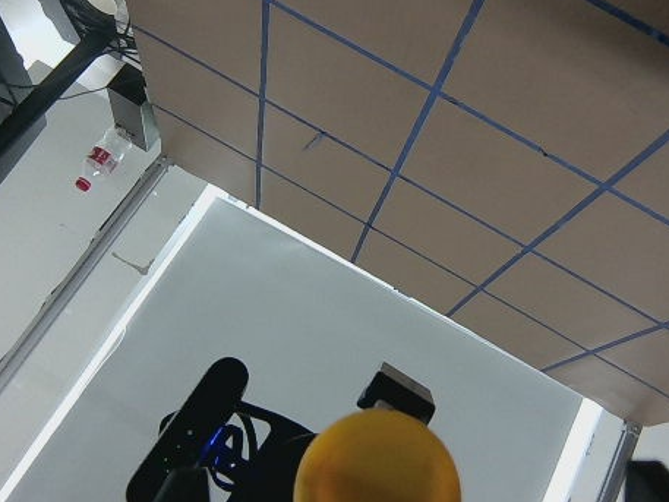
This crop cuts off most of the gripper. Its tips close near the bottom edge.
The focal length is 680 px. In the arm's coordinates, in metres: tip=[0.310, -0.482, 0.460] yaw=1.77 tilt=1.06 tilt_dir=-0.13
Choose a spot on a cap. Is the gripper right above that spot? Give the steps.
Cap: at (375, 492)
Spot straight below the gripper: above the image
Error right in the image ≈ -0.008 m
Error up in the image ≈ -0.023 m
Image right, in the arm's axes = (cos(yaw), sin(yaw)) = (cos(1.77), sin(1.77)) = (-0.198, 0.980)
Image up, in the arm's axes = (-sin(yaw), cos(yaw)) = (-0.980, -0.198)
Move = error right × image right + error up × image up = -0.008 × (-0.198, 0.980) + (-0.023) × (-0.980, -0.198) = (0.024, -0.003) m
Goal = tip + move = (0.310, -0.482) + (0.024, -0.003) = (0.334, -0.485) m
Length of the move = √(0.024² + (-0.003)²) = 0.024 m
Lined up (within 0.02 m)? 0.024 ≥ 0.02, so no
